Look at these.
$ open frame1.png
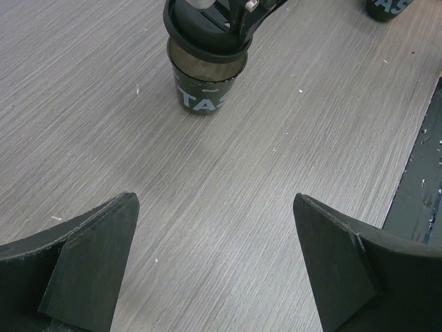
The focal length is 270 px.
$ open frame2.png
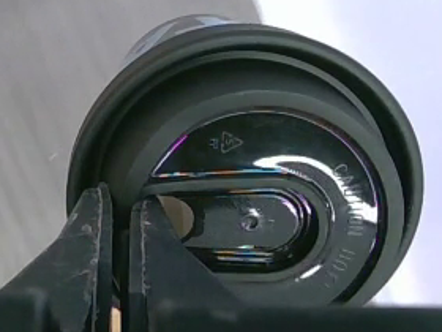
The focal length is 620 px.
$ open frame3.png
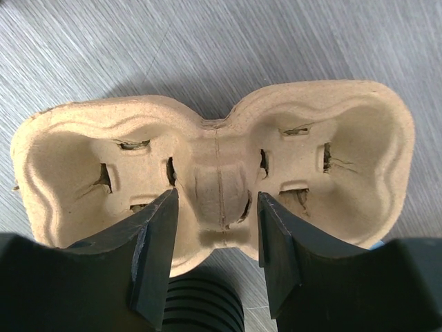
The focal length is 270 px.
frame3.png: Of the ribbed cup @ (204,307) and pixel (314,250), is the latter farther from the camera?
nope

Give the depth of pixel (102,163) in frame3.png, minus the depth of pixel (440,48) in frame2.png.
-14.7 inches

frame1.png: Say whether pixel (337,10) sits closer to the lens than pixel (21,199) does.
nope

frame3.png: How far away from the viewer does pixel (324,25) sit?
7.4 inches

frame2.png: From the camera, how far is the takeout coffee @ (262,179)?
5.7 inches

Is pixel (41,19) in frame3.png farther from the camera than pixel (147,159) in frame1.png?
nope

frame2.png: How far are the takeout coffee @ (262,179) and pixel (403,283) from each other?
24.3 inches

